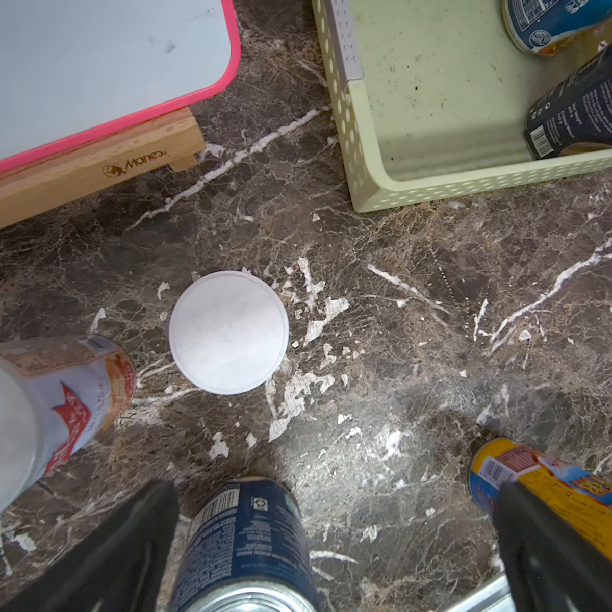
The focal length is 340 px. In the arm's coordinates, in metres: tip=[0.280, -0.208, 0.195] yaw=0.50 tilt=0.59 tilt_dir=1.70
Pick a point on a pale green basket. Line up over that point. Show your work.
Pale green basket: at (435, 87)
Where the gripper would land: (281, 391)
Error right in the picture ~ 0.135 m
Error up in the picture ~ 0.249 m
Picture right, in the arm's axes = (cos(yaw), sin(yaw)) = (cos(0.50), sin(0.50)) = (0.878, 0.479)
Picture up, in the arm's axes = (-sin(yaw), cos(yaw)) = (-0.479, 0.878)
Move = error right * picture right + error up * picture up = 0.135 * (0.878, 0.479) + 0.249 * (-0.479, 0.878) = (-0.001, 0.283) m
Target = tip + move = (0.280, -0.208) + (-0.001, 0.283) = (0.279, 0.075) m
Length of the move = sqrt((-0.001)**2 + 0.283**2) = 0.283 m
Lined up before moving (within 0.02 m)? 0.283 >= 0.02, so no
